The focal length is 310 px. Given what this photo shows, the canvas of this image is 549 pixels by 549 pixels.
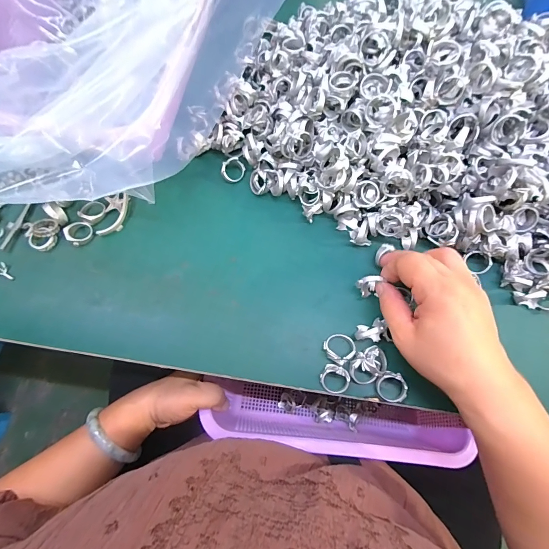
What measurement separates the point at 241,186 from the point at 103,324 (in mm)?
188

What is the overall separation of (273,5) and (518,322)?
44.4 cm

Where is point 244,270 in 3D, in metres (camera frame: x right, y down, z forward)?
(-0.029, -0.004, 0.303)

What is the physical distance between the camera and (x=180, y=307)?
0.971 feet

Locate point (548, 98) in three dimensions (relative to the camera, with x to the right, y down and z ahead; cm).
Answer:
(24.1, -15.5, 27.6)

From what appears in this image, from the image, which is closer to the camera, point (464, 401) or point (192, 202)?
point (464, 401)

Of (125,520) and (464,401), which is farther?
(464,401)

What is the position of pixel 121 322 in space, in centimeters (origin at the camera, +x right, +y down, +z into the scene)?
(-14.0, 4.4, 28.8)

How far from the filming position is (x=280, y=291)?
0.30 meters

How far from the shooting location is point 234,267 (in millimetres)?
304

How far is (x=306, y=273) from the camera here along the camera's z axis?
30.0 cm

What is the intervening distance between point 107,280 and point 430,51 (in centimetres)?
35.2

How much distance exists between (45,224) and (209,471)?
0.899 feet

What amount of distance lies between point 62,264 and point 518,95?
44.1 cm

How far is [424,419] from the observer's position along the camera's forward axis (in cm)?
40.0

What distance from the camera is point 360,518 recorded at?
19.0 cm

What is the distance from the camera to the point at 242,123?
332mm

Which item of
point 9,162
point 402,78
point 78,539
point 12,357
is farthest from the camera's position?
point 12,357

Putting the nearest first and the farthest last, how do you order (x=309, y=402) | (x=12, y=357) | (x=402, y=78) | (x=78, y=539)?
(x=78, y=539), (x=402, y=78), (x=309, y=402), (x=12, y=357)

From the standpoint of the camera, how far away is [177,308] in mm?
295

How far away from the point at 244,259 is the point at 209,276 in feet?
0.12

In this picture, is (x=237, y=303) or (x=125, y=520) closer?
(x=125, y=520)

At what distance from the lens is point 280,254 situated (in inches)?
11.97
